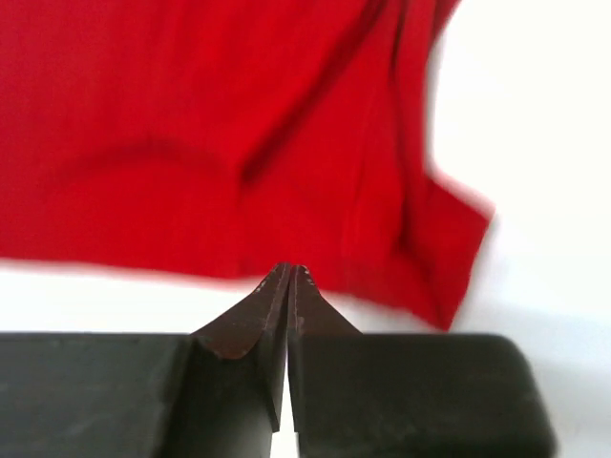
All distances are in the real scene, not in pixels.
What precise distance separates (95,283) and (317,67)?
25.0 cm

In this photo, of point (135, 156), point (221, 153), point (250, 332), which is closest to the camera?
point (250, 332)

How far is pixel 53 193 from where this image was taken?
0.33 metres

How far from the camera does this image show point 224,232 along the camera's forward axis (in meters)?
0.25

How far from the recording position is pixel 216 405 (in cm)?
5.6

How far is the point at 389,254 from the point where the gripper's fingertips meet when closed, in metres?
0.07

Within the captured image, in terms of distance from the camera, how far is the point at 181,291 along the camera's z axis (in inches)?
10.72

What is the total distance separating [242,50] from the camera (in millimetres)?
242

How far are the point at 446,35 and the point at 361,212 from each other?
10.1cm

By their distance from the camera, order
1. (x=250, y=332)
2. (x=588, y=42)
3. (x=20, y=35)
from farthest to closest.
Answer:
1. (x=20, y=35)
2. (x=588, y=42)
3. (x=250, y=332)

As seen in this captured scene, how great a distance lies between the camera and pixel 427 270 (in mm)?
194

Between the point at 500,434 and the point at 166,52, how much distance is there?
0.30m

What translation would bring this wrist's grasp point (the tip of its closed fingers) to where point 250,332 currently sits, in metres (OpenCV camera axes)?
(-0.006, 0.005, -0.067)

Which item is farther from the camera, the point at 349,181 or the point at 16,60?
the point at 16,60

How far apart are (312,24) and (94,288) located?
0.27 metres

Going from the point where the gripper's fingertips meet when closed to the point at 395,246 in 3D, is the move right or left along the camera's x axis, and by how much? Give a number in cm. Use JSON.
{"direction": "right", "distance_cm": 5.4}

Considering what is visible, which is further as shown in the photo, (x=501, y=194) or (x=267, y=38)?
(x=267, y=38)

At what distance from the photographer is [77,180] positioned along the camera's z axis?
31.6cm

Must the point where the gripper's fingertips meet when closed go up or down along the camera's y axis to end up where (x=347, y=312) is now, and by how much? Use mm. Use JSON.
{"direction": "down", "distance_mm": 29}

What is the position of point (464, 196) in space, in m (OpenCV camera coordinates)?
(0.081, -0.020, 0.189)

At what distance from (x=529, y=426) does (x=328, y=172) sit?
192 millimetres

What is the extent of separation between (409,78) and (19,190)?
0.36 m

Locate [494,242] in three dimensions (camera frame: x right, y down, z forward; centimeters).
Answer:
(9.3, 0.4, 18.4)

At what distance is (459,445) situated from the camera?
3.0 centimetres

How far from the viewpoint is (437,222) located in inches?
7.57

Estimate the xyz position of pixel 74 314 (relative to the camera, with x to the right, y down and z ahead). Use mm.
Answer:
(-204, 70, 327)

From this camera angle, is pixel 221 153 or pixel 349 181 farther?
pixel 221 153
